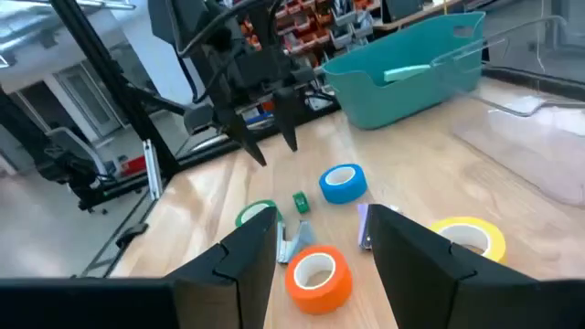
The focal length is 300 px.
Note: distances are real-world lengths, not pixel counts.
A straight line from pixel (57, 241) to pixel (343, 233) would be 3451 millimetres long.
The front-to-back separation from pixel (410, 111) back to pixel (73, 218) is 2642 millimetres.
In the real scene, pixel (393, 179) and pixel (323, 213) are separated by 106 millimetres, point to point.
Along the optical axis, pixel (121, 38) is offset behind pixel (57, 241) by 1994 millimetres.
